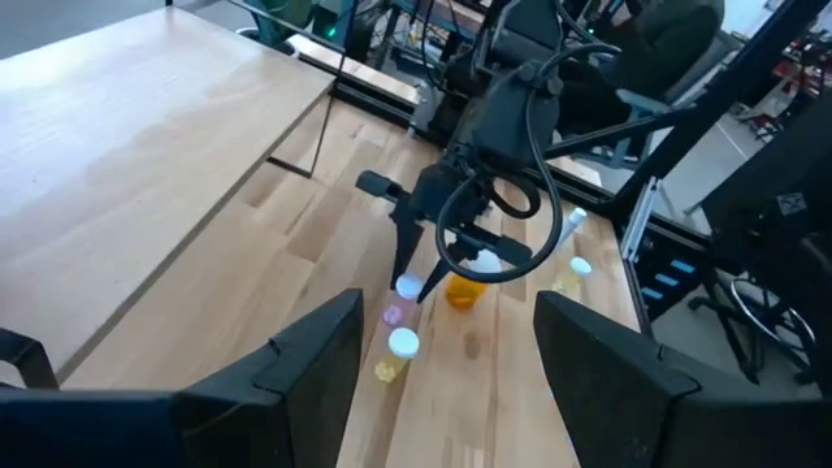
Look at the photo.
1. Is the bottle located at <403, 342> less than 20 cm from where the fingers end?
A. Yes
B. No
B
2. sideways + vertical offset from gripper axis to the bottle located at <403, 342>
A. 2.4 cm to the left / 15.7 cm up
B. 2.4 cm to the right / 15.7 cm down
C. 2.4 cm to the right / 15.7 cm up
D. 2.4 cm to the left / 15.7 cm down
D
